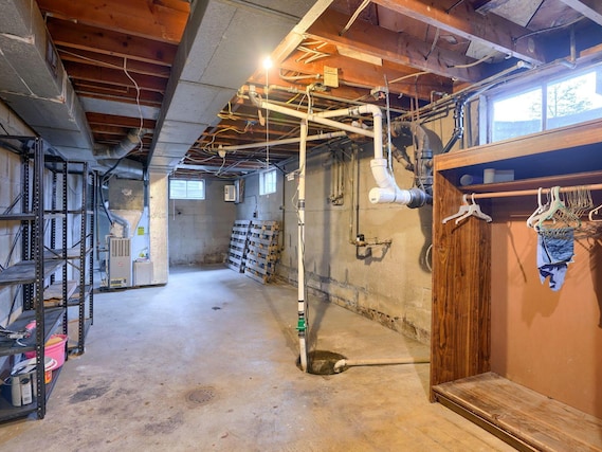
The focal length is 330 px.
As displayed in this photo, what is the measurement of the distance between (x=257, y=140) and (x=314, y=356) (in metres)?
3.11

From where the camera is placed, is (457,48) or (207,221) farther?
(207,221)

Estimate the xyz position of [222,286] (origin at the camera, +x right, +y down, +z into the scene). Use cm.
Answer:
(-141, 109, 589)

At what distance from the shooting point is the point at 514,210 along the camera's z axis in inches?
89.8

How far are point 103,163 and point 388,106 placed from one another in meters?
4.25

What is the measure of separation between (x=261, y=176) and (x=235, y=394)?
225 inches

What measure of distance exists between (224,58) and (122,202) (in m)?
4.99

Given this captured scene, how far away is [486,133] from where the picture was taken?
9.01 ft

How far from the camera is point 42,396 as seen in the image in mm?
2015

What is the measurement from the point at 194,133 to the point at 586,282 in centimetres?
328

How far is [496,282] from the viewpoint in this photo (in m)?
2.41

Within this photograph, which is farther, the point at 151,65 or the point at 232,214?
the point at 232,214

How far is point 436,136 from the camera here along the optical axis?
3172 mm

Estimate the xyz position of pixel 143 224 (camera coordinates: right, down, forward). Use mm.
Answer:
(-2900, -20, 5996)

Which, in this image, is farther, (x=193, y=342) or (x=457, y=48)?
(x=193, y=342)

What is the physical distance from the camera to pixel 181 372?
2.66 m

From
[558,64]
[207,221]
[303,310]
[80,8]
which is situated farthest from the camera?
[207,221]

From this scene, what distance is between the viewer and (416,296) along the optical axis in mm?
3431

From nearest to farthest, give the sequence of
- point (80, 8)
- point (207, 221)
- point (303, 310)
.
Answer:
point (80, 8) < point (303, 310) < point (207, 221)

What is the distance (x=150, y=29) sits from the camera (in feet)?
6.10

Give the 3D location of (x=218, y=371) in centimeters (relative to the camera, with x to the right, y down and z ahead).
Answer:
(-68, 119, 268)

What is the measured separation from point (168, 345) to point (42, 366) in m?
1.25

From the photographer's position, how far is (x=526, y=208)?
86.9 inches
